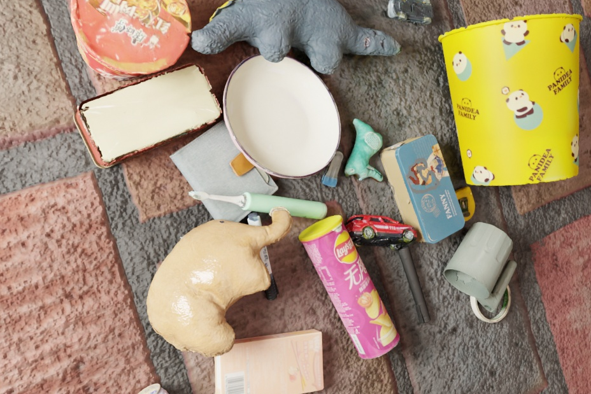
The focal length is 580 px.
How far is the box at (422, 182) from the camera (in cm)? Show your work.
Opposite edges: (404, 140), (440, 240)
Physical size across the line of sight: about 17.6 cm
Size in pixels = sqrt((440 - 404)^2 + (240 - 140)^2) = 106 px
Depth = focal length * physical size / size in pixels = 580 * 17.6 / 106 = 96.3 cm
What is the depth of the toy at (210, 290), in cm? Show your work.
Opposite edges: (278, 208), (190, 352)
Physical size across the line of sight: about 22.1 cm
Size in pixels = sqrt((278 - 190)^2 + (352 - 208)^2) = 169 px
Depth = focal length * physical size / size in pixels = 580 * 22.1 / 169 = 75.8 cm
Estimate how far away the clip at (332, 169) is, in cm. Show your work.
Opposite edges: (342, 153), (326, 185)
Physical size across the line of sight: about 5.7 cm
Size in pixels = sqrt((342 - 326)^2 + (185 - 153)^2) = 36 px
Depth = focal length * physical size / size in pixels = 580 * 5.7 / 36 = 91.8 cm
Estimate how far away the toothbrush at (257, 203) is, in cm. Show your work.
Opposite edges: (188, 193), (327, 211)
Physical size across the line of sight: about 19.6 cm
Size in pixels = sqrt((327 - 188)^2 + (211 - 193)^2) = 140 px
Depth = focal length * physical size / size in pixels = 580 * 19.6 / 140 = 81.2 cm
